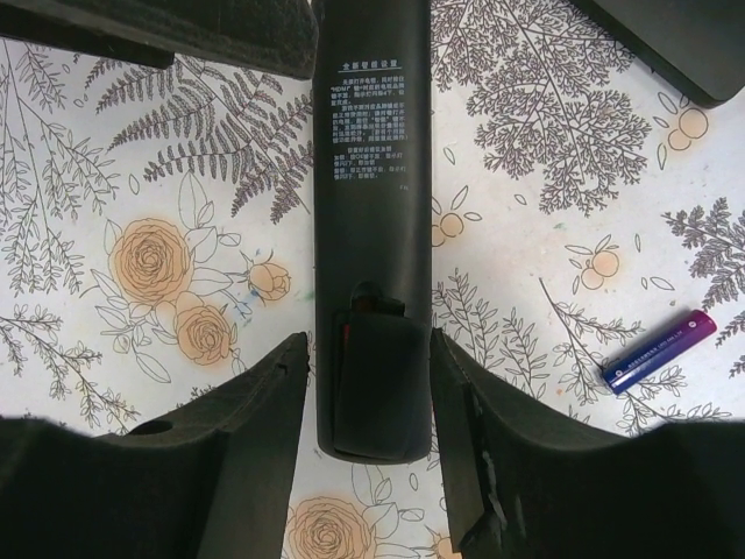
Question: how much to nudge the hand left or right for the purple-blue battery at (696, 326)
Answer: 4.6 in to the right

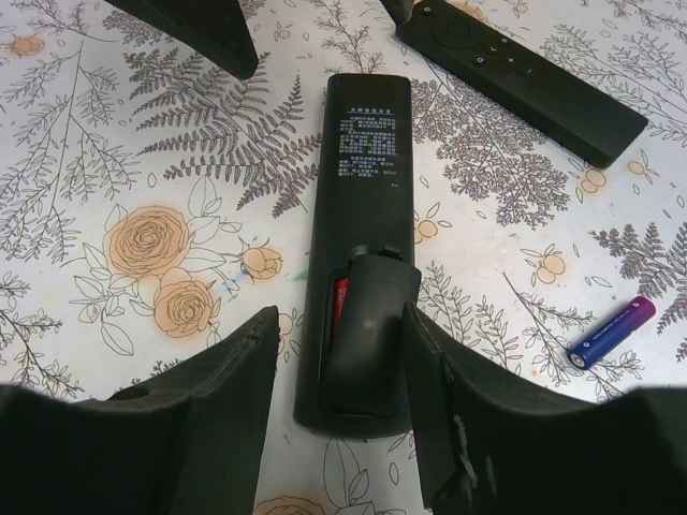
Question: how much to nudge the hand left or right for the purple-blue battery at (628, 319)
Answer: 4.7 in to the right

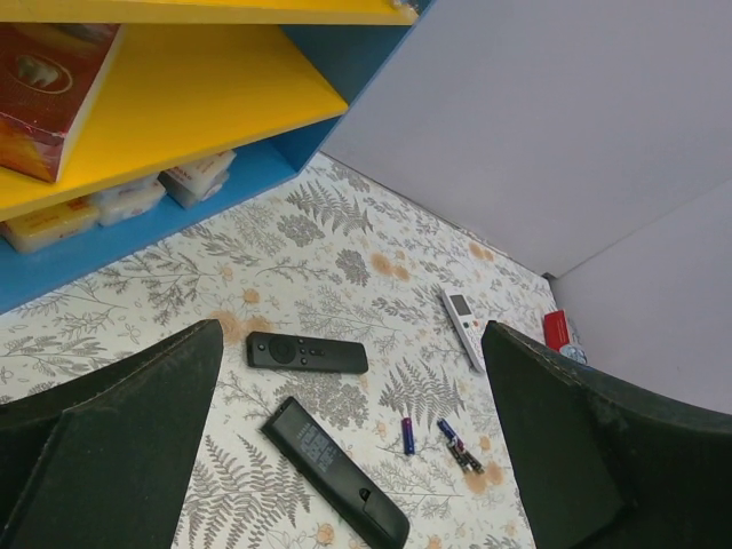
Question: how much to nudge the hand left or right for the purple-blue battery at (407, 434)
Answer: 2.4 in to the right

